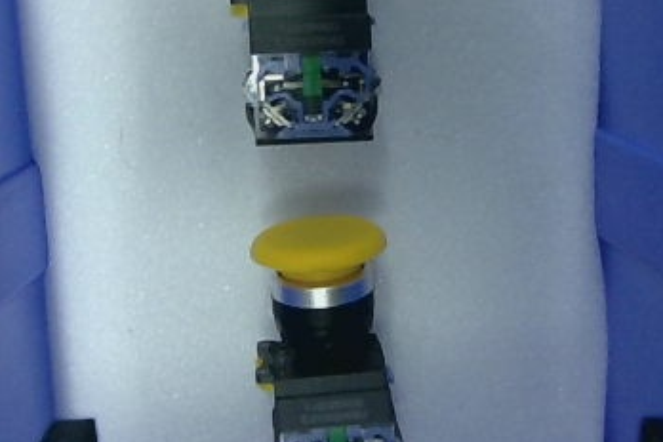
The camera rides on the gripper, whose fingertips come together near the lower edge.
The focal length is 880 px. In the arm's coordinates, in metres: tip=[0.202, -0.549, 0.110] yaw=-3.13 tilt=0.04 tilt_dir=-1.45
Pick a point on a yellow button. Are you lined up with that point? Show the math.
Yellow button: at (309, 250)
Spot straight below the gripper: (356, 302)
Gap right in the picture: about -0.013 m
Gap up in the picture: about 0.016 m
Picture right, in the arm's axes = (cos(yaw), sin(yaw)) = (cos(-3.13), sin(-3.13)) = (-1.000, -0.012)
Picture up, in the arm's axes = (-sin(yaw), cos(yaw)) = (0.012, -1.000)
Move = gap right * picture right + gap up * picture up = -0.013 * (-1.000, -0.012) + 0.016 * (0.012, -1.000) = (0.013, -0.016) m
Target = tip + move = (0.202, -0.549) + (0.013, -0.016) = (0.215, -0.565) m
Length of the move = sqrt(0.013^2 + (-0.016)^2) = 0.021 m
Lined up (within 0.02 m)? 0.021 >= 0.02, so no
